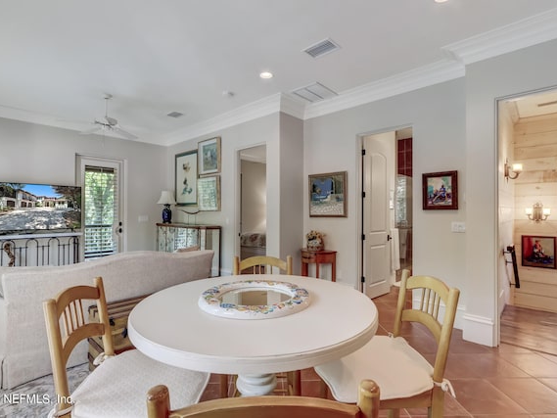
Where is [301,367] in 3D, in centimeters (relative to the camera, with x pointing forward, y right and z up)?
(95, 7, -51)

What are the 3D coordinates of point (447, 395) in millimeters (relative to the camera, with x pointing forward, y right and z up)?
(2022, 1155, -1275)

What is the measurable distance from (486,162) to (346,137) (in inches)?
70.4

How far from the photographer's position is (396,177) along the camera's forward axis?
17.9 ft

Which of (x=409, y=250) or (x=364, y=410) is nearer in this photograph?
(x=364, y=410)

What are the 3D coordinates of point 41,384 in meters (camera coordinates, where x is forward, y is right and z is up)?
(2.14, -1.73, -1.28)

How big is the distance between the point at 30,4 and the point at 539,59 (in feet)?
13.9

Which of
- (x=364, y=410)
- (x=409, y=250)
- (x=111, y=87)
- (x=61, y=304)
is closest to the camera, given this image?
(x=364, y=410)

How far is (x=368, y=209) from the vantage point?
13.9ft

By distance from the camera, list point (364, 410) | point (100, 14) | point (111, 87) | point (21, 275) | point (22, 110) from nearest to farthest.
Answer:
point (364, 410) → point (21, 275) → point (100, 14) → point (111, 87) → point (22, 110)

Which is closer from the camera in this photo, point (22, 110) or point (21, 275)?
point (21, 275)

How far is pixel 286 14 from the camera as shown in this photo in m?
2.42

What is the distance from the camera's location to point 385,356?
57.1 inches

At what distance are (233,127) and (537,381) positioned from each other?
470 cm

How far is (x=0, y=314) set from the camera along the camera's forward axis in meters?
2.07

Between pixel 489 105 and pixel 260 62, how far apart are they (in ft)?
7.55

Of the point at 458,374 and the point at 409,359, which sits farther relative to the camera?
the point at 458,374

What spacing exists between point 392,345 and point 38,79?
4720mm

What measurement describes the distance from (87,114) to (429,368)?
5.73 meters

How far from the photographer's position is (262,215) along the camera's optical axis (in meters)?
7.64

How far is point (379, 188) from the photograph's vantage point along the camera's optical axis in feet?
14.7

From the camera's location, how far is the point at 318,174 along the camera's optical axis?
444cm

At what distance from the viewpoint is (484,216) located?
281 cm
